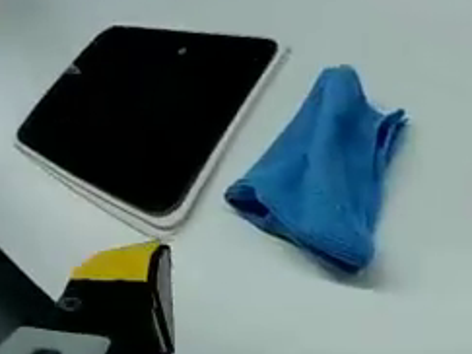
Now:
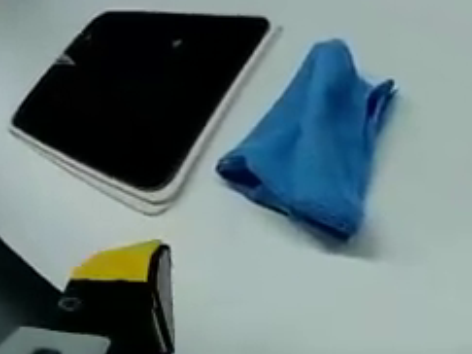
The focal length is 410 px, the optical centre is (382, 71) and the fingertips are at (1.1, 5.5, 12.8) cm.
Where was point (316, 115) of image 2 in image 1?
[324, 144]
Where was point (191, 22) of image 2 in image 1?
[198, 40]
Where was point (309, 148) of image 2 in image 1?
[317, 180]
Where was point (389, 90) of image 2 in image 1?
[399, 119]
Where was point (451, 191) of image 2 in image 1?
[460, 221]
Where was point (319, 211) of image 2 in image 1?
[327, 243]
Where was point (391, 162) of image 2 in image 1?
[400, 192]
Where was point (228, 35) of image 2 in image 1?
[235, 55]
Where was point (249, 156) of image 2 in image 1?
[257, 186]
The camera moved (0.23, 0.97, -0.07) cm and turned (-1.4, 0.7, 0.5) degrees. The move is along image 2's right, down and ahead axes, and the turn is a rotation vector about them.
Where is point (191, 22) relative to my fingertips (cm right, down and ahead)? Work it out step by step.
In image 1: (198, 40)
Lens distortion: too large to triangulate
Depth ≈ 31.2 cm
Right of the camera ≈ -15.9 cm
Down from the camera ≈ -4.1 cm
Offset = (right, down, depth) − fingertips = (-15.9, -4.1, 31.2) − (1.1, 5.5, 12.8) = (-17.0, -9.6, 18.4) cm
If I closed now, would that point be between the fingertips? no
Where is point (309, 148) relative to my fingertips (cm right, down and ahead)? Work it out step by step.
In image 1: (317, 180)
Lens distortion: small
Without the rotation = (317, 180) rotated by (1.4, -0.7, -0.5) degrees = (313, 170)
Parallax in y = 170 − 148 = 22 px
Pixels from centre = 170 − 71 = 99 px
Depth = (focal length × move down − pixels from centre × move ahead) / parallax = (410 × 0.97 − 99 × (-0.07)) / 22 = (397.7 − (-6.93)) / 22 = 404.63 / 22 = 18.4 cm
Right of the camera ≈ -3.4 cm
Down from the camera ≈ 3.6 cm
Offset = (right, down, depth) − fingertips = (-3.4, 3.6, 18.4) − (1.1, 5.5, 12.8) = (-4.5, -1.9, 5.6) cm
If I closed now, would that point be between the fingertips? no
